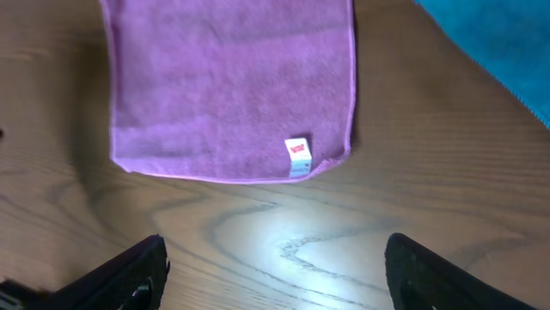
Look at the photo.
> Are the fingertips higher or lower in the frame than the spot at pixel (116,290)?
Higher.
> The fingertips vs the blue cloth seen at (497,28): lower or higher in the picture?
Lower.
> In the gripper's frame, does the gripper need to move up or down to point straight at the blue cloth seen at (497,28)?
Up.
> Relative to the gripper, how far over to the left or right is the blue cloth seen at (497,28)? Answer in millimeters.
159 mm right.
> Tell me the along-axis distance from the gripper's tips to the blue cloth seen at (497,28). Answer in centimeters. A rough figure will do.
15 cm.
